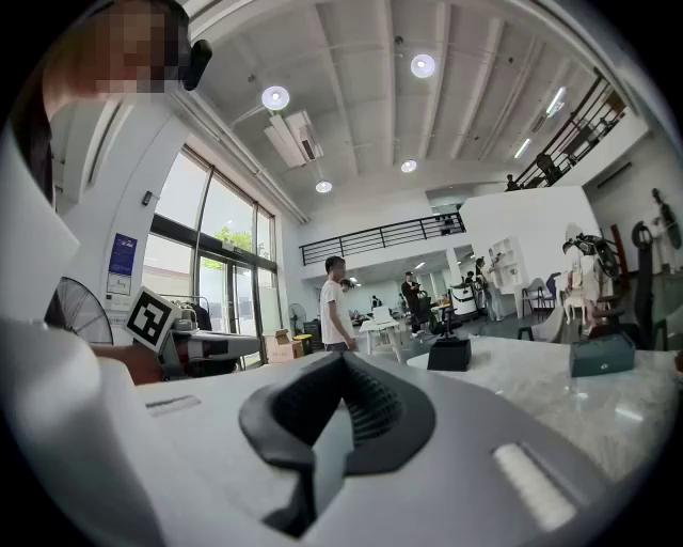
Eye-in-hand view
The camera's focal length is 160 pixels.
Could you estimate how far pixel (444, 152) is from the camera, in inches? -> 202.1 inches
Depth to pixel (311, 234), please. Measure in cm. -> 619.6 centimetres
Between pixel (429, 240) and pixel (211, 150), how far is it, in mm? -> 6420 millimetres
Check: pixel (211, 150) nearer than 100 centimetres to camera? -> No
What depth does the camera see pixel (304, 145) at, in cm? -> 299.4 centimetres
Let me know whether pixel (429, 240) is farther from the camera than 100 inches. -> Yes
